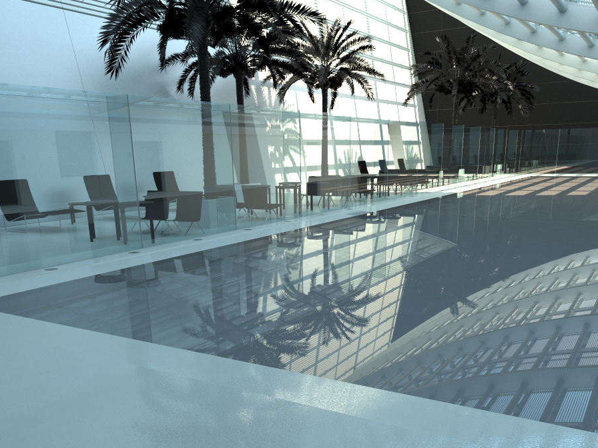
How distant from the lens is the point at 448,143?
25.6 meters

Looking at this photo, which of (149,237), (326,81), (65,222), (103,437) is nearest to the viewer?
(103,437)

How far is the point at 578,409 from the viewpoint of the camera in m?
3.74

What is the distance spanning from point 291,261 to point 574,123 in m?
33.6

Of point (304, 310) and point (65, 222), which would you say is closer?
point (304, 310)

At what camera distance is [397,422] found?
354cm

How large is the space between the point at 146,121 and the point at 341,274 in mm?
4887

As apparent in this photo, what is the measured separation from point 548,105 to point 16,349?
38.8 meters

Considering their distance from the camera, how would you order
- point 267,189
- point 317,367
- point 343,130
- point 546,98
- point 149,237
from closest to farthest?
point 317,367 < point 149,237 < point 267,189 < point 343,130 < point 546,98

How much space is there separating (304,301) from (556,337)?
277 cm

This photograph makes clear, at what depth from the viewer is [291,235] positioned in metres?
12.6

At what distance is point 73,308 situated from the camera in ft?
22.0

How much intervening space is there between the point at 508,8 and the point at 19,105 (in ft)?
39.4

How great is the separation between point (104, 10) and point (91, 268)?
12666 millimetres

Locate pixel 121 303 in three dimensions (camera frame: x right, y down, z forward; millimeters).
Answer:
(-2123, 939, 6905)

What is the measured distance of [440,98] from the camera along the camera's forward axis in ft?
137

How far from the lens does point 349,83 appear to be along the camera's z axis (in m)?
24.0

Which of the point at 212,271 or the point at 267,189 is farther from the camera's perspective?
the point at 267,189

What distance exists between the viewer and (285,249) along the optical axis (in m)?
10.7

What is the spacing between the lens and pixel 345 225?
14.1m

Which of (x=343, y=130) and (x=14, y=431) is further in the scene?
(x=343, y=130)

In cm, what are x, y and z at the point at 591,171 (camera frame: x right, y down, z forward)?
(1754, -304, 3610)

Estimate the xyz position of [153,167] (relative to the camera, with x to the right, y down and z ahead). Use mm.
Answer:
(-2675, -1007, 11018)
